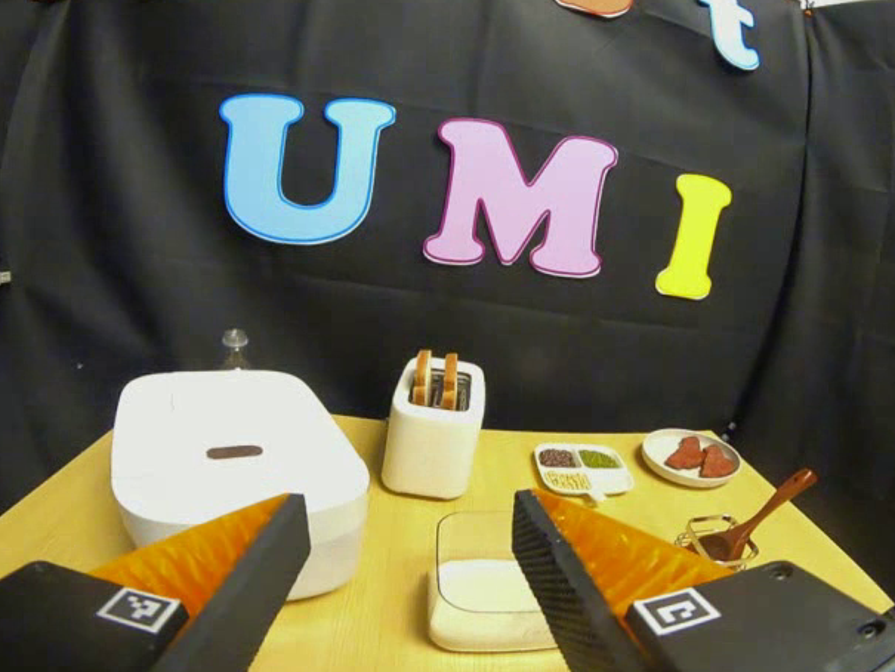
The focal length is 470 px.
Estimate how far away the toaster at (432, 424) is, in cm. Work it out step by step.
Actual size: about 12.2 cm
Edge pixels: (388, 417), (480, 433)
Size in pixels = sqrt((480 - 388)^2 + (433 - 417)^2) = 93 px
Distance from the camera = focal length * actual size / size in pixels = 470 * 12.2 / 93 = 61.7 cm
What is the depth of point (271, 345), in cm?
81.9
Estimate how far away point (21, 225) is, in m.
0.73
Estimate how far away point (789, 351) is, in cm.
89.4
